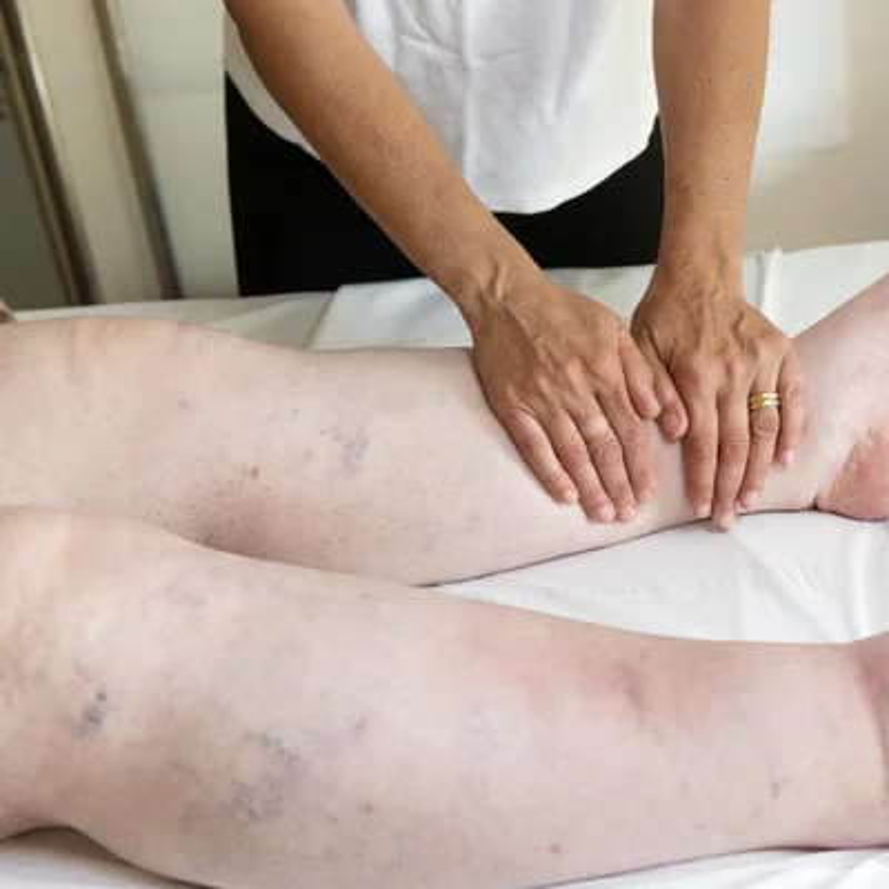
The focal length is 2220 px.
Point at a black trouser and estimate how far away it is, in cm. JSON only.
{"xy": [356, 250], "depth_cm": 194.8}
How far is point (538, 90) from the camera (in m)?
1.848
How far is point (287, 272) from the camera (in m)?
1.966
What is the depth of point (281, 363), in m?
1.552
